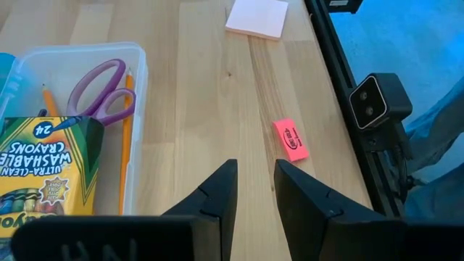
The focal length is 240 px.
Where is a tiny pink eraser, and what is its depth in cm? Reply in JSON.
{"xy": [286, 127], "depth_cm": 24.9}
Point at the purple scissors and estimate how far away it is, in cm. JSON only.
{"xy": [97, 109], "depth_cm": 24.0}
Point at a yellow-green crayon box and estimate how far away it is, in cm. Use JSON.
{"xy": [51, 145], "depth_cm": 19.1}
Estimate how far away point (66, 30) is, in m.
0.317
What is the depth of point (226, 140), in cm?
24.8
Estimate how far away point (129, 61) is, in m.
0.265
